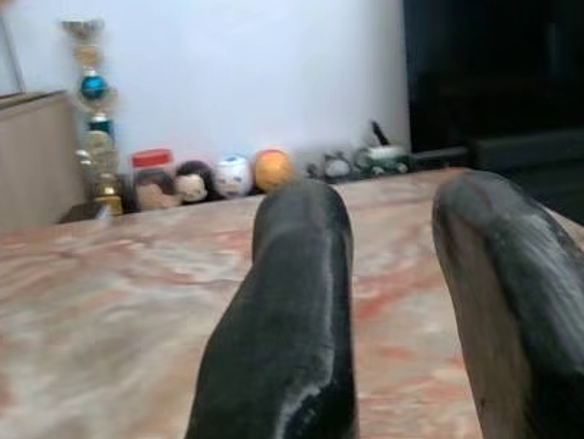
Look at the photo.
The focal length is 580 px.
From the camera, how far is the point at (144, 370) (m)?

Around 0.461 metres.

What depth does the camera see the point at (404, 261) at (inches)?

Around 23.8 inches.

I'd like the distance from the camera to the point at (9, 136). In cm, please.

Around 112.9 centimetres.

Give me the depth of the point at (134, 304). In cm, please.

Around 59.1 centimetres.

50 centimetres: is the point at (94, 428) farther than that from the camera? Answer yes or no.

No.

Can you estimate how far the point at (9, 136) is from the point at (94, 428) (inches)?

Around 34.9 inches.

